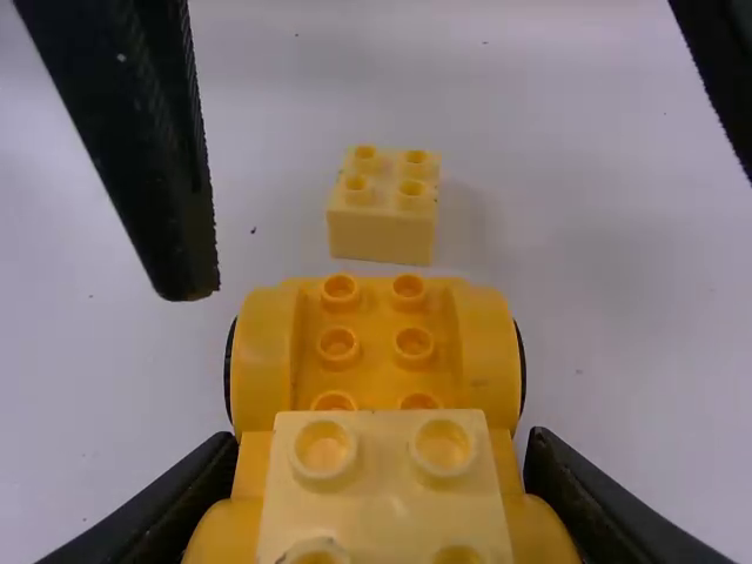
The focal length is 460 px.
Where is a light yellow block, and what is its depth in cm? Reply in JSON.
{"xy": [382, 230], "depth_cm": 13.9}
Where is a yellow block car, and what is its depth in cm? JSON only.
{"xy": [376, 358], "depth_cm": 9.6}
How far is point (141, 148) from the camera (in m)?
0.05
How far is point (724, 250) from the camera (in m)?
0.15
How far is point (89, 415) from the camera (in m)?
0.11
